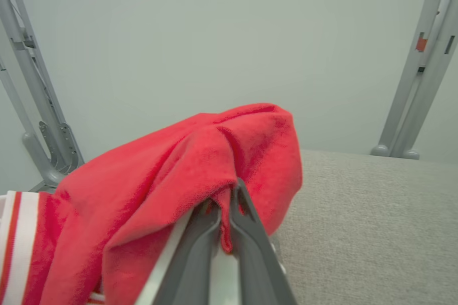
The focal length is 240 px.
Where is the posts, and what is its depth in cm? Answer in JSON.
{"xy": [32, 94], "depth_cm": 73.0}
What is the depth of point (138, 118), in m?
0.755
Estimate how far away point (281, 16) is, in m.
0.521
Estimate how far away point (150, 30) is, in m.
0.603
